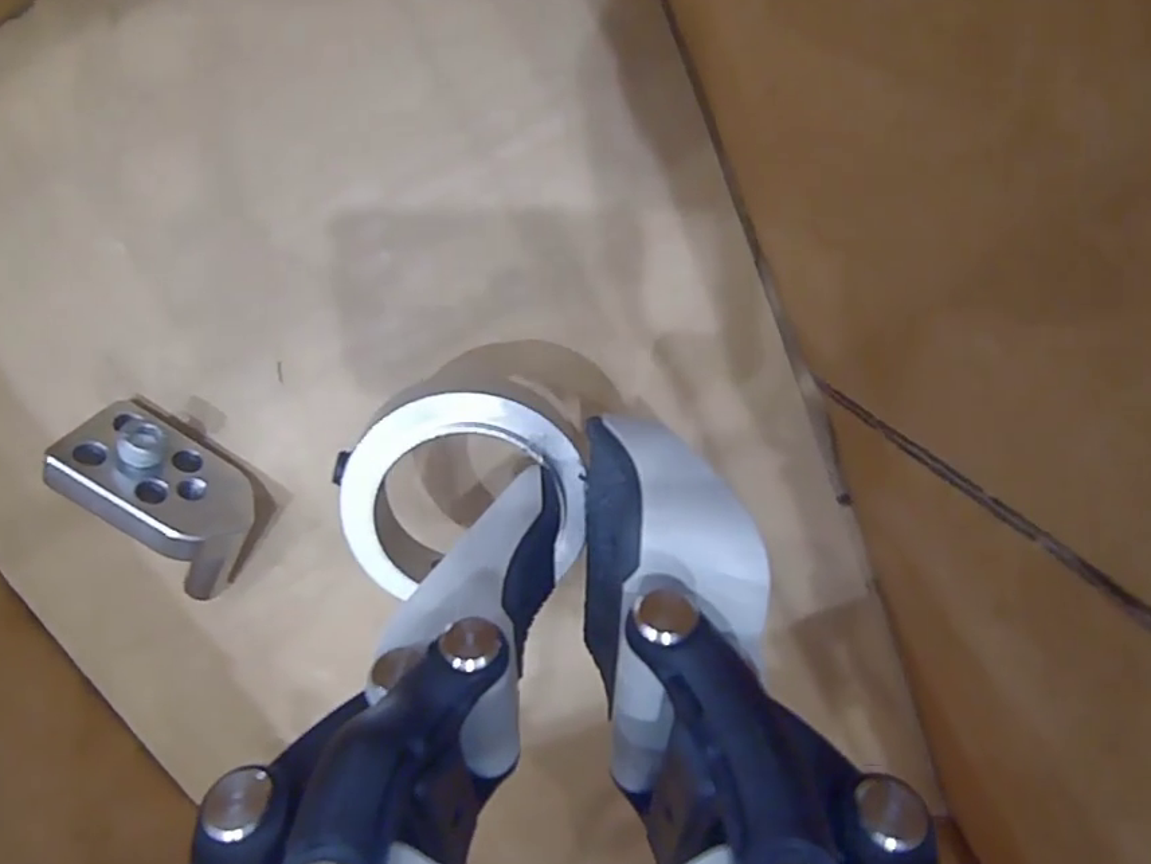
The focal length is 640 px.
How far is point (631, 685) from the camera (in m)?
0.08
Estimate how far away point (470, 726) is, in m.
0.08
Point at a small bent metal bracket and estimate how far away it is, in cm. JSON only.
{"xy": [143, 474], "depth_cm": 14.1}
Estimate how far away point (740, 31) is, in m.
0.09
